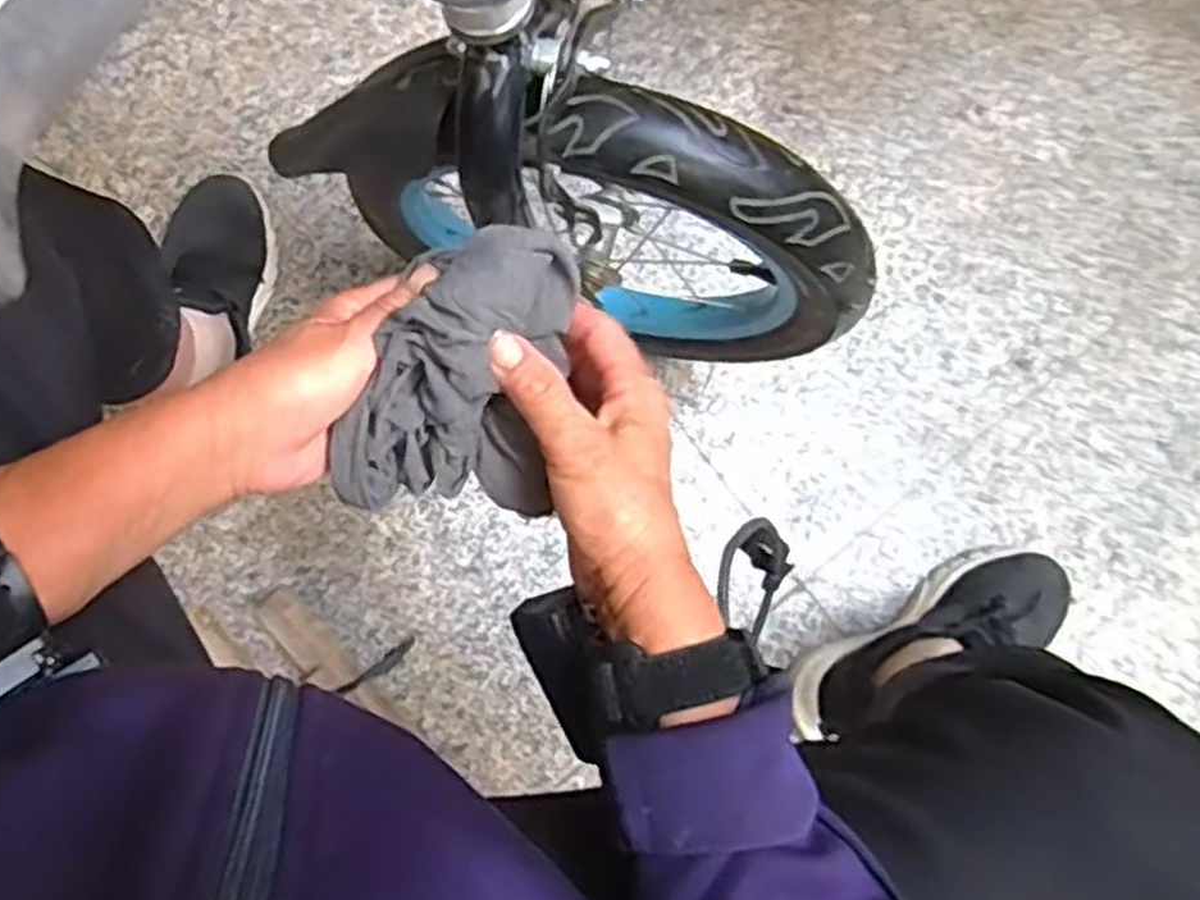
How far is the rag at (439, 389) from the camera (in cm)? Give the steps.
Edges: (524, 226), (524, 517)
True size ≈ 12.2 cm
Size in pixels = 517 - 226 = 291 px
Focal length ≈ 960 px
Distance = focal length * true size / size in pixels = 960 * 12.2 / 291 = 40.2 cm
